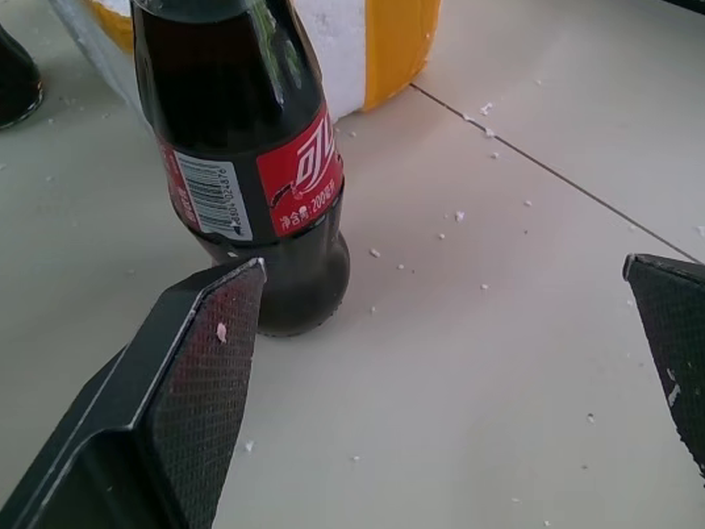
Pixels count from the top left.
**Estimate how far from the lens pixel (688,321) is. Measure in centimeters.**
7.9 centimeters.

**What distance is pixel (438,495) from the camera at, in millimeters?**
196 millimeters.

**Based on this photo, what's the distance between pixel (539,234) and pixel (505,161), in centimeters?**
5.4 centimeters.

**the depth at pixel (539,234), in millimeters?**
265 millimeters.

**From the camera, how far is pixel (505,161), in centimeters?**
29.4 centimeters.

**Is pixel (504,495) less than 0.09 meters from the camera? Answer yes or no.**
No.

